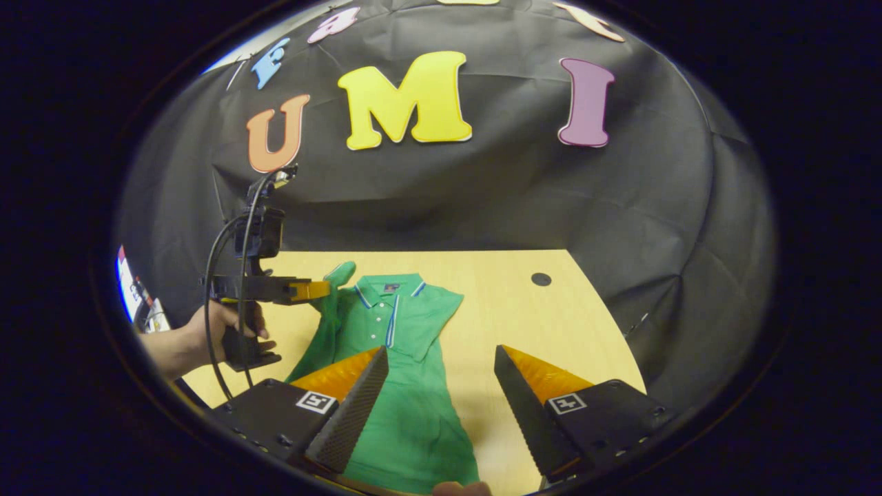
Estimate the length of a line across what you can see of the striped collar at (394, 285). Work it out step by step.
Real span ≈ 16.0 cm
Edges: (357, 294), (422, 279)
Span in pixels = √((422 - 357)² + (294 - 279)²) = 67 px
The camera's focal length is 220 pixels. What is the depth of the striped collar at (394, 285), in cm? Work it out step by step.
Depth = focal length · real span / span in pixels = 220 · 16.0 / 67 = 52.5 cm
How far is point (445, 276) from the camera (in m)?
0.55
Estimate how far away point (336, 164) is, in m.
0.54
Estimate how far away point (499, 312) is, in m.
0.44
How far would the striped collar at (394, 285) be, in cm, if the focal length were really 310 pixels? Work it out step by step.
Depth = focal length · real span / span in pixels = 310 · 16.0 / 67 = 74.0 cm
